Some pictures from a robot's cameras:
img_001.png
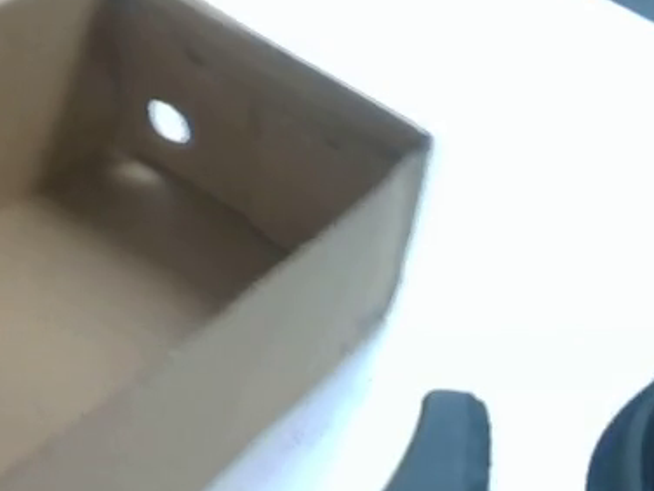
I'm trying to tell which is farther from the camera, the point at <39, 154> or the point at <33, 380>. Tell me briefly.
It would be the point at <39, 154>.
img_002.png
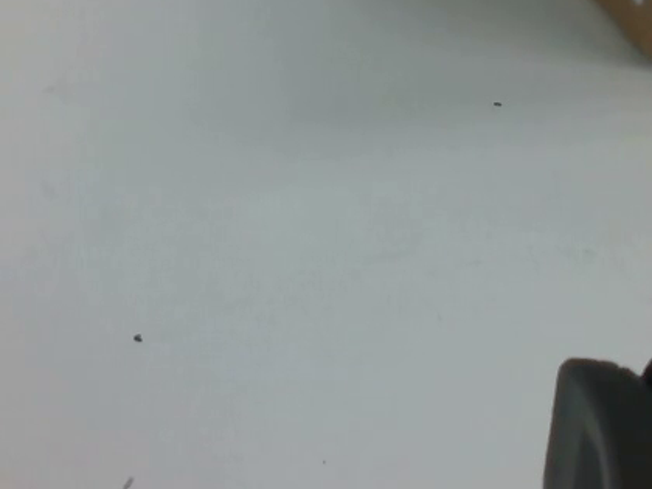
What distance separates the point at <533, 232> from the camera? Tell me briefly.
Depth: 31.6 cm.
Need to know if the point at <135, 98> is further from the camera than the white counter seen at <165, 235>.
Yes.
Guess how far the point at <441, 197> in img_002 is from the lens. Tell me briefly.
32.8 cm.
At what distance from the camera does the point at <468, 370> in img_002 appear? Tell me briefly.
Around 27.4 cm.
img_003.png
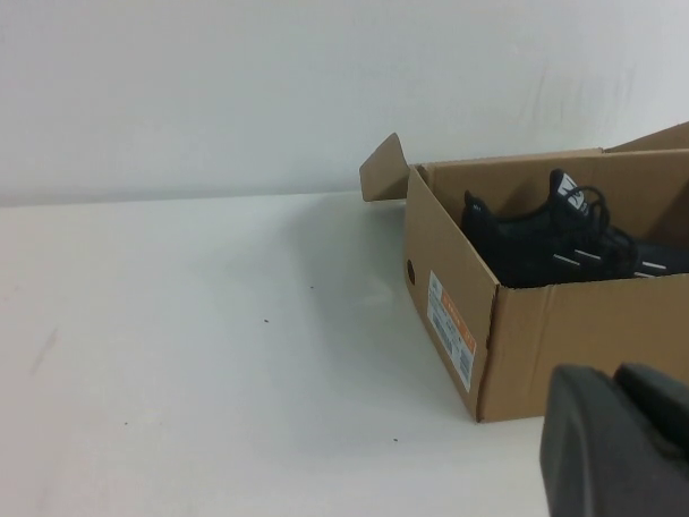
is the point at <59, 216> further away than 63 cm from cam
Yes.
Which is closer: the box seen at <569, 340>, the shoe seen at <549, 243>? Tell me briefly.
The box, it seems.
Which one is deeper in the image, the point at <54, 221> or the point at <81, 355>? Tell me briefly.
The point at <54, 221> is farther.
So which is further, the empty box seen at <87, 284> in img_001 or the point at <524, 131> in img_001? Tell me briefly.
The point at <524, 131> in img_001, by depth.
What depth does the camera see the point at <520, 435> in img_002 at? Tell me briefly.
It's 25.8 cm away.
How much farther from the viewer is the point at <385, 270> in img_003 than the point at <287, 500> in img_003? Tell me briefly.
That's about 26.0 cm.
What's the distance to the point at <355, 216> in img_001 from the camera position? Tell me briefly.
Its depth is about 46.1 cm.
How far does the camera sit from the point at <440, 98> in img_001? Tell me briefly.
That's 75.0 cm.
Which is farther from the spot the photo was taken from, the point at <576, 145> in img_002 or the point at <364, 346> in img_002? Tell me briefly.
I think the point at <576, 145> in img_002.
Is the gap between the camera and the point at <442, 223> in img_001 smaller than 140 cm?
Yes.
